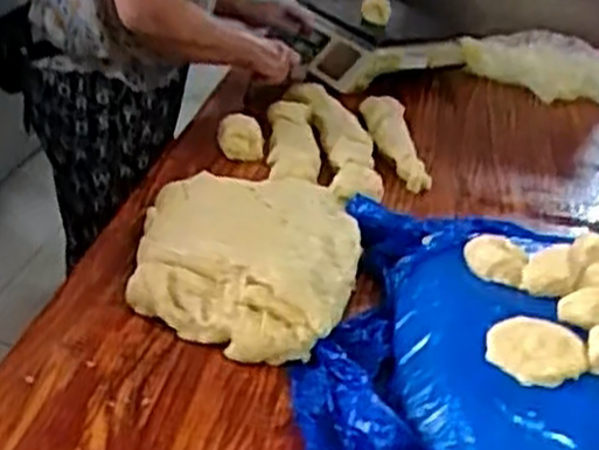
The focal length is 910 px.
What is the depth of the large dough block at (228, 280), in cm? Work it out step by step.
Edges: (127, 281), (356, 281)
Physical size ≈ 28.2 cm
Size in pixels = 356 - 127 = 229 px
Distance = focal length · physical size / size in pixels = 910 · 28.2 / 229 = 112.1 cm
